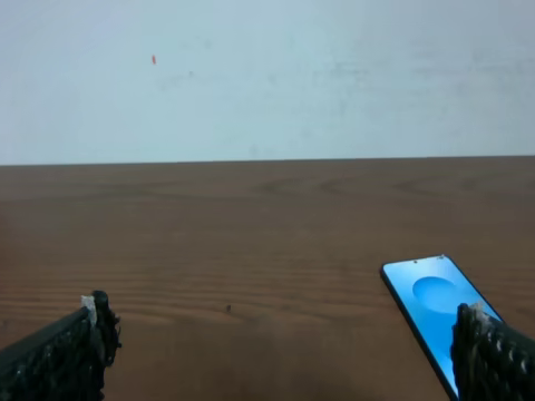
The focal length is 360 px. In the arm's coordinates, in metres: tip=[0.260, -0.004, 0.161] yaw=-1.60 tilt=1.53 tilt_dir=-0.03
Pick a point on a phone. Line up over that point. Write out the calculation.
Phone: at (435, 301)
Going straight down, the gripper lands: below the image
Error right in the image ≈ 0.127 m
Error up in the image ≈ 0.171 m
Image right, in the arm's axes = (cos(yaw), sin(yaw)) = (cos(-1.60), sin(-1.60)) = (-0.029, -1.000)
Image up, in the arm's axes = (-sin(yaw), cos(yaw)) = (1.000, -0.029)
Move = error right × image right + error up × image up = 0.127 × (-0.029, -1.000) + 0.171 × (1.000, -0.029) = (0.167, -0.132) m
New position = tip + move = (0.260, -0.004) + (0.167, -0.132) = (0.427, -0.136) m
Distance to move = √(0.167² + (-0.132)²) = 0.213 m
Lined up to begin with (within 0.02 m)? 0.213 ≥ 0.02, so no
